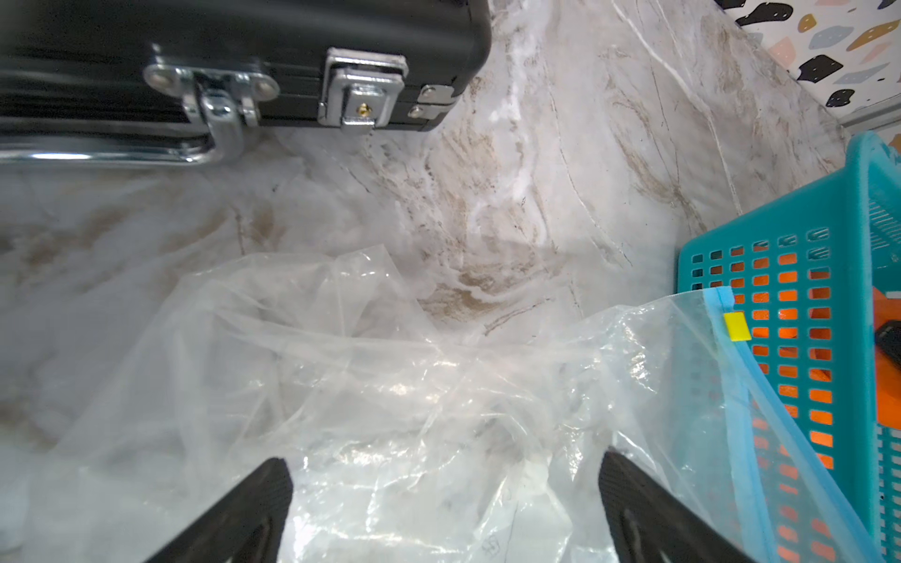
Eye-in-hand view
Hey, is the chrome handle seen at [92, 149] within 8.7 cm of your fingertips right now?
(a) Yes
(b) No
b
